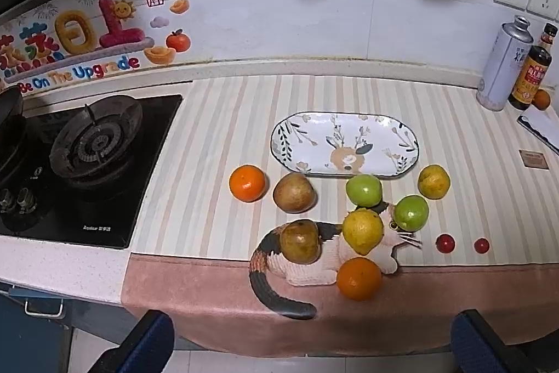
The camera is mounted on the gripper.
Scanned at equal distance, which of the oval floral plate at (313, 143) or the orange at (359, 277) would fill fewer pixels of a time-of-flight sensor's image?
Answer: The orange
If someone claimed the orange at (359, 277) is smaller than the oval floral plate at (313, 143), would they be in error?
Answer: No
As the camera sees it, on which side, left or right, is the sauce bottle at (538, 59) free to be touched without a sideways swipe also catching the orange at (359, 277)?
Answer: Right
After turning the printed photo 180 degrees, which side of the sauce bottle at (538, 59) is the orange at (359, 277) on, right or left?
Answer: Right
